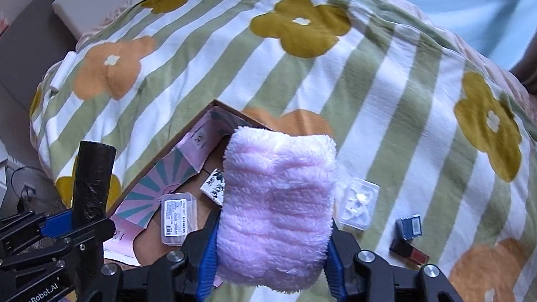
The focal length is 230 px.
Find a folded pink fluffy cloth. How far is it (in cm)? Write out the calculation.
Location: (278, 210)
Endpoints: (222, 206), (332, 215)
Span in pixels = sqrt((332 - 222)**2 + (215 - 206)**2) = 110 px
Physical span ~ 4.8 cm
Depth = focal length * physical span / span in pixels = 230 * 4.8 / 110 = 10.0 cm
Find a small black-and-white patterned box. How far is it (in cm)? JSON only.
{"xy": [214, 185], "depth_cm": 37.4}
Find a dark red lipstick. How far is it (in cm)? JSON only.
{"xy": [408, 251], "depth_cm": 31.1}
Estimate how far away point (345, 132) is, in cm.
42.3
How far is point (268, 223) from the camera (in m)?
0.094
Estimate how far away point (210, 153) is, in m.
0.416
